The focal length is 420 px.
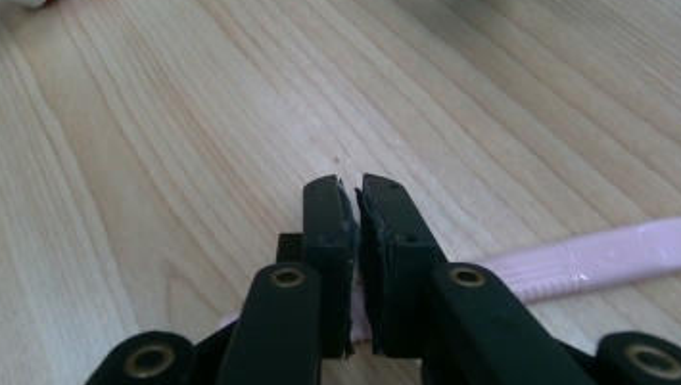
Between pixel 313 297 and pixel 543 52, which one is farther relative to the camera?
pixel 543 52

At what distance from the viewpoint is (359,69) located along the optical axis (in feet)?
0.447

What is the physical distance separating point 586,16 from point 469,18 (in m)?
0.036

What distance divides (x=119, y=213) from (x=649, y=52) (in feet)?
0.548

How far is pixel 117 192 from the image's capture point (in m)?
0.126

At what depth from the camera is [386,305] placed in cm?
7.4

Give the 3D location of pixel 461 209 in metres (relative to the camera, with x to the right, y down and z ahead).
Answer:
(0.033, 0.005, 0.115)

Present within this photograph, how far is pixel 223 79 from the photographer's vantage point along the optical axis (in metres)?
0.140

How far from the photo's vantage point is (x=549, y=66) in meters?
0.131

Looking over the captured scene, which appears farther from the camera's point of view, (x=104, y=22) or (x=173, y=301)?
(x=104, y=22)

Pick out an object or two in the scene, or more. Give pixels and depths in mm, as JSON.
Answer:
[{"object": "pink toothbrush", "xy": [599, 253], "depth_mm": 105}]

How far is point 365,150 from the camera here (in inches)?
4.91

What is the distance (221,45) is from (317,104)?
0.148ft

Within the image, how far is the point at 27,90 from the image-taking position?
5.76 inches

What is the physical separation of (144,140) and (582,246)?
0.129 meters

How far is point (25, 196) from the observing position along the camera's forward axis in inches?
5.07

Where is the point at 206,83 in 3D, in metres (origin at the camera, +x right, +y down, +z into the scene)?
(-0.046, -0.038, 0.140)

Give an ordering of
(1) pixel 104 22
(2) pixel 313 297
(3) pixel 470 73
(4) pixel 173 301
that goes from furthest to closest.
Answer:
(1) pixel 104 22
(3) pixel 470 73
(4) pixel 173 301
(2) pixel 313 297
